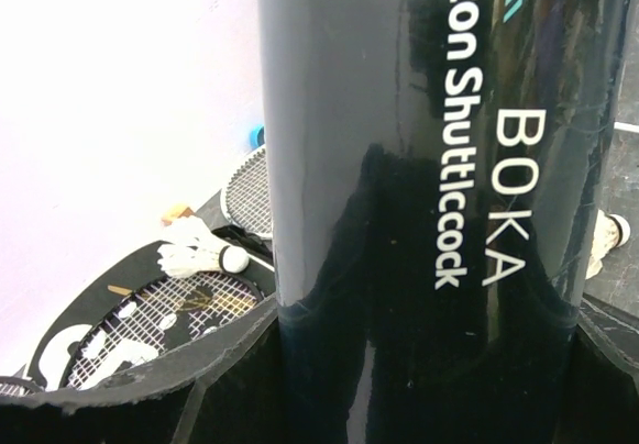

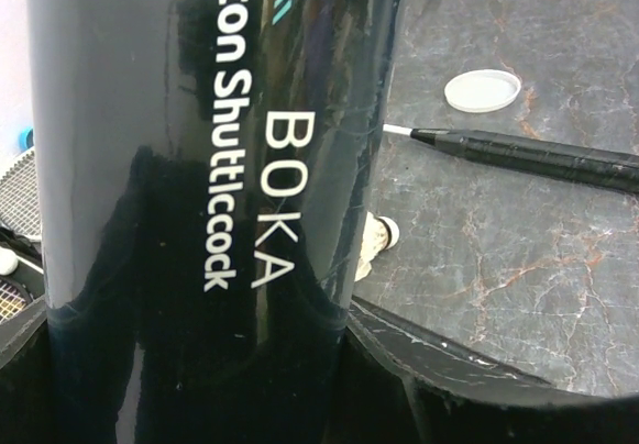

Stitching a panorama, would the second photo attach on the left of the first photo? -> no
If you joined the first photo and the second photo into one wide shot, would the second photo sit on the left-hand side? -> no
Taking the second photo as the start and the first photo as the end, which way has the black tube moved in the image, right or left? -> right
